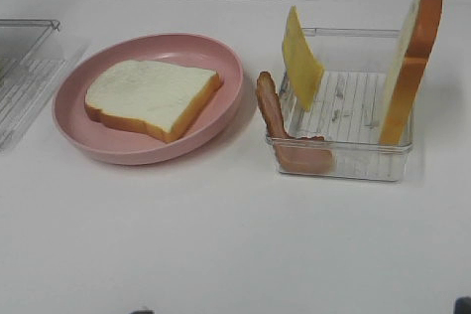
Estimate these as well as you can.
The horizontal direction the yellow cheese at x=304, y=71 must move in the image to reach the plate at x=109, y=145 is left.
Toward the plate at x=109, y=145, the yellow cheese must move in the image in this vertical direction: down.
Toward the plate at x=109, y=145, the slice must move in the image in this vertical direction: down.
